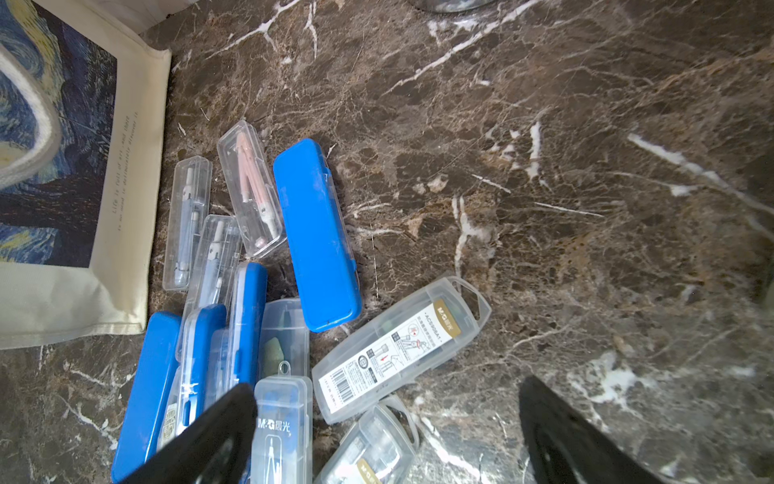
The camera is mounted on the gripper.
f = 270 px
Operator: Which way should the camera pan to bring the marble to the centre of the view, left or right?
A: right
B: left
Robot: A
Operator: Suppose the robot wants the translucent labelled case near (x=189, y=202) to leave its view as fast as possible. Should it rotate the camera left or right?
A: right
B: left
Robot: A
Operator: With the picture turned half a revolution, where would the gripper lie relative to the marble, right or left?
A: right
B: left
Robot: A
